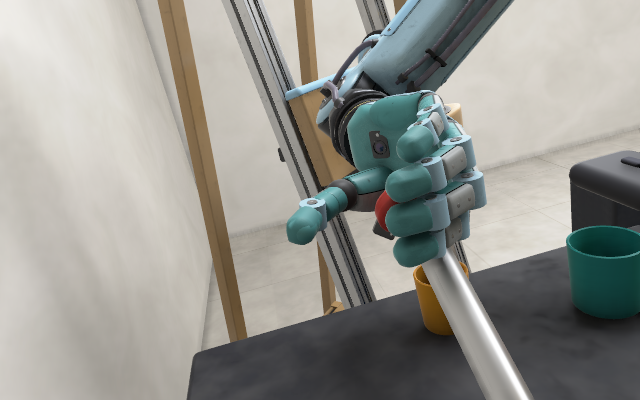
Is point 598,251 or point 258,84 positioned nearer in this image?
point 598,251

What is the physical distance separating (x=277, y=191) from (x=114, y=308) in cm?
192.6

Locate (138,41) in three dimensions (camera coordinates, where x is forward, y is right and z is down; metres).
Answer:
(2.403, -0.947, -0.827)

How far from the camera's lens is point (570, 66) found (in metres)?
3.173

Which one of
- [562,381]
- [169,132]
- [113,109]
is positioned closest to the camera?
[562,381]

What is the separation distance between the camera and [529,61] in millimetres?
3114

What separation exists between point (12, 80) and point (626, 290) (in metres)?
1.167

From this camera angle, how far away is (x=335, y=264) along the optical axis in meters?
0.876

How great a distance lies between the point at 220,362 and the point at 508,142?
3.177m

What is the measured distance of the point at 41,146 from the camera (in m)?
1.057

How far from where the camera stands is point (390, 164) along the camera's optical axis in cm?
33.1

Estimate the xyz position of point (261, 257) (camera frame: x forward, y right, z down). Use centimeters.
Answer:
(274.8, -34.9, 34.3)

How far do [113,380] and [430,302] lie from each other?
950 millimetres

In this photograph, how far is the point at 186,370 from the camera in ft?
5.623

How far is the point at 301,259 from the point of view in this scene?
2.608 metres

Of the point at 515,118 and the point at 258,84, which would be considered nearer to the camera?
the point at 258,84

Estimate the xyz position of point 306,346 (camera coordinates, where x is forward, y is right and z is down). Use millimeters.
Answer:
(496, -15, 158)

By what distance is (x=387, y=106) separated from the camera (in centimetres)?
30.9

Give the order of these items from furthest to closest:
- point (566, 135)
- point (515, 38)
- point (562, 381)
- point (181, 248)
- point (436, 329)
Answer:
1. point (566, 135)
2. point (515, 38)
3. point (181, 248)
4. point (436, 329)
5. point (562, 381)

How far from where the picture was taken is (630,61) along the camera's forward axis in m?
3.236

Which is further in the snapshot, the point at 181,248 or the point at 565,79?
the point at 565,79

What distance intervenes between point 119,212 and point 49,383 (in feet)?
2.248

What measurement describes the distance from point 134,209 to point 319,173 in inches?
40.76
